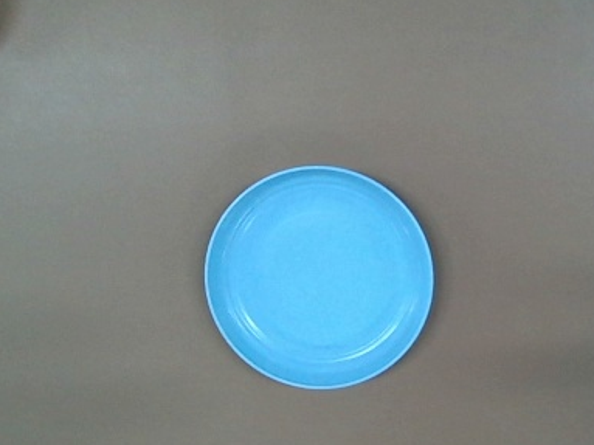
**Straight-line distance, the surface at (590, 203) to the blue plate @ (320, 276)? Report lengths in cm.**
24.9

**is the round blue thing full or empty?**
empty

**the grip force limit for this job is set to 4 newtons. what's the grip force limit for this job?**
the grip force limit is 4 newtons.

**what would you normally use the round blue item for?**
it's normally used for serving or eating food.

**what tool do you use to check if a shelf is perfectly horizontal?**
a spirit level

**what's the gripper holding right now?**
it doesn't look like it's holding anything.

